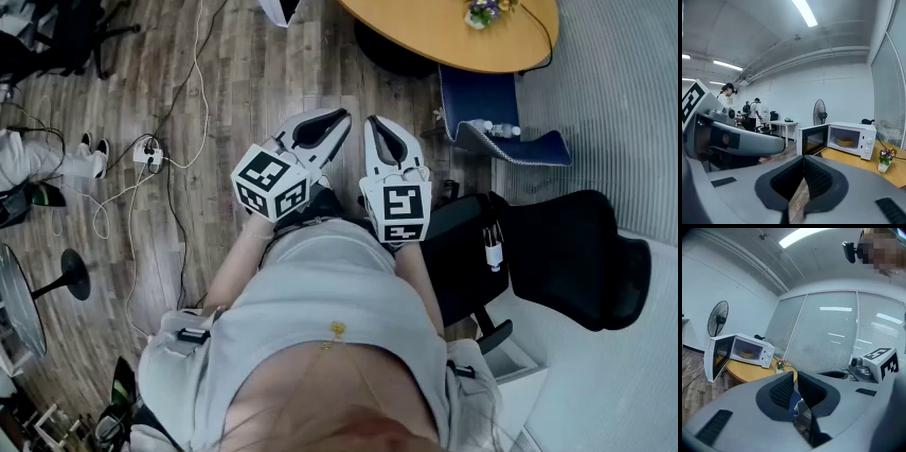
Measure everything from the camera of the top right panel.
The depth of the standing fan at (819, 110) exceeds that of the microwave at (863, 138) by 1.35 m.
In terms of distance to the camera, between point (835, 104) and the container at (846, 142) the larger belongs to point (835, 104).
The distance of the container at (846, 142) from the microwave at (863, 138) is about 0.17 m.
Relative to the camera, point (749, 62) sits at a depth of 2.84 m.
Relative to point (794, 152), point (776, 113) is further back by 1.20 m.
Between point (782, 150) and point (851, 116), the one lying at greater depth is point (851, 116).
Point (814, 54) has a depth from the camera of 1.84 m.
